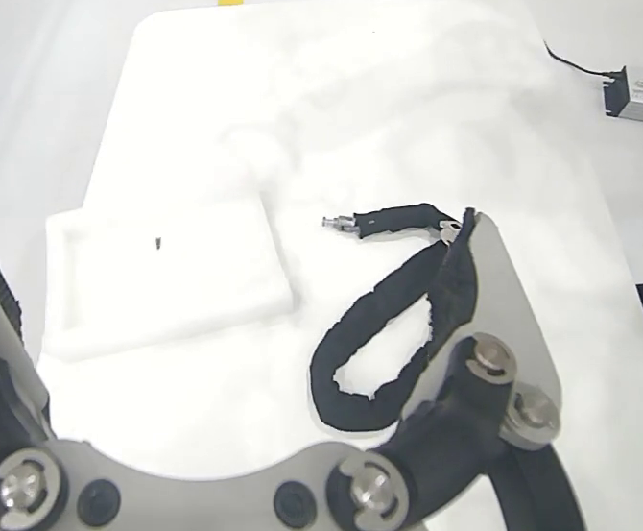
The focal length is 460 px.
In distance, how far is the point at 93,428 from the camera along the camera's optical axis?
0.442 m

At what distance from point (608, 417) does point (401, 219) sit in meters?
0.241

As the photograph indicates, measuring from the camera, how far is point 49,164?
130.2 cm

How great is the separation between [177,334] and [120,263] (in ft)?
0.347

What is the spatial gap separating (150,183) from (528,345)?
528 millimetres

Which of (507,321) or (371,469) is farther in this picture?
(507,321)

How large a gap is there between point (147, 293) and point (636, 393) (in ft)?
1.511

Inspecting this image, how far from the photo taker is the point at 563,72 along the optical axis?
1.476 m

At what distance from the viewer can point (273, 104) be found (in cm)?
60.5

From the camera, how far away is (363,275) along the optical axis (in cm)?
51.8

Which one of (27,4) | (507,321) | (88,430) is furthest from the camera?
(27,4)

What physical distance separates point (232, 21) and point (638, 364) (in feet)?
2.124

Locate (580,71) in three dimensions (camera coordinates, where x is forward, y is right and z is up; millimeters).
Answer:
(1476, 769, 577)

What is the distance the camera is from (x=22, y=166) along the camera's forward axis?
1.297 metres

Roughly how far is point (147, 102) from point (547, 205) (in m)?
0.512

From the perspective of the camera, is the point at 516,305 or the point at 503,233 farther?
the point at 503,233

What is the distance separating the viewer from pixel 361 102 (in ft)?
1.993

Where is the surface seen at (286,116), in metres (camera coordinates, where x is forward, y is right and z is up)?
(0.598, -0.042, 0.195)

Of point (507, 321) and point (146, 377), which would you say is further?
point (146, 377)

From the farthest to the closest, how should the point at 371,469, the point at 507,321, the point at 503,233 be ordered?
the point at 503,233
the point at 507,321
the point at 371,469

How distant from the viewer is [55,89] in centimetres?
143.3

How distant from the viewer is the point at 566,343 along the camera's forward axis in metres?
0.499

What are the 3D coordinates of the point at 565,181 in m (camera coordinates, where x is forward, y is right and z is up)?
(0.567, 0.266, 0.095)
